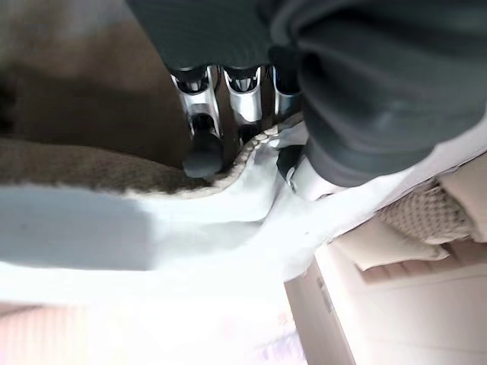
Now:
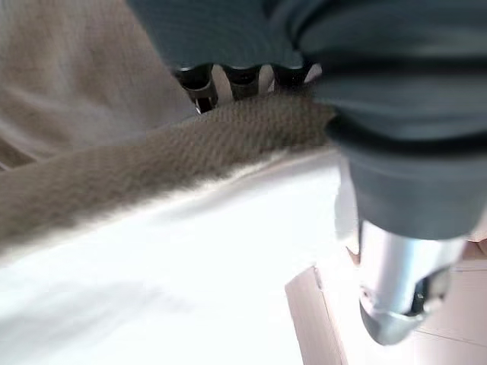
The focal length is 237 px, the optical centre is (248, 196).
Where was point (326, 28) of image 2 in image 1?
on the gripper
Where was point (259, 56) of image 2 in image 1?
on the gripper
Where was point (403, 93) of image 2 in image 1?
on the gripper
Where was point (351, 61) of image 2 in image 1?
on the gripper
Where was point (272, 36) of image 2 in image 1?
on the gripper
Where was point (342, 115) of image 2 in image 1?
on the gripper
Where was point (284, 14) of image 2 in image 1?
on the gripper
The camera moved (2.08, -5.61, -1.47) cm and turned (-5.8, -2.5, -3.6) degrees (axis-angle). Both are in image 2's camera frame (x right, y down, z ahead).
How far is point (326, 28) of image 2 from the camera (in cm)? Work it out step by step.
Match in image 1: it moves with the camera, so can't triangulate
Estimated depth ≈ 6.8 cm
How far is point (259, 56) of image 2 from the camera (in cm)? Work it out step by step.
Match in image 1: it moves with the camera, so can't triangulate
Estimated depth ≈ 8.7 cm
